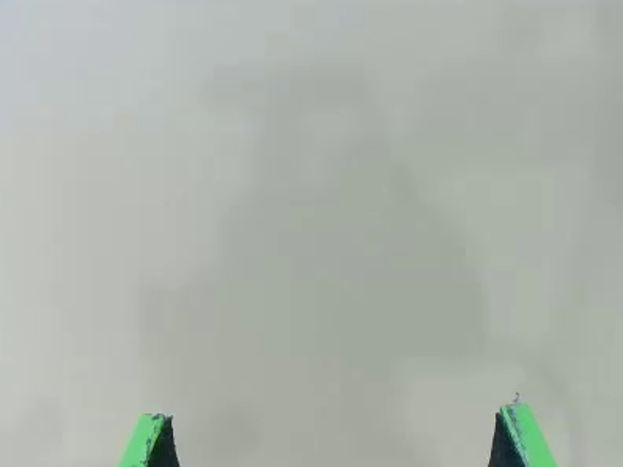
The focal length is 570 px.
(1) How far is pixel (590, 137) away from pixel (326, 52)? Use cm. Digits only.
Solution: 13.7
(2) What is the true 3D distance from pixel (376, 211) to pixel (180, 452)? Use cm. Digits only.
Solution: 14.5
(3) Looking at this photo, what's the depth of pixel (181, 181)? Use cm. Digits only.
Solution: 27.6
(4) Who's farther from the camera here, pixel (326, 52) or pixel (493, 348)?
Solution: pixel (326, 52)
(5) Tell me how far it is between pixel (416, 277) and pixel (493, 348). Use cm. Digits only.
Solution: 4.7
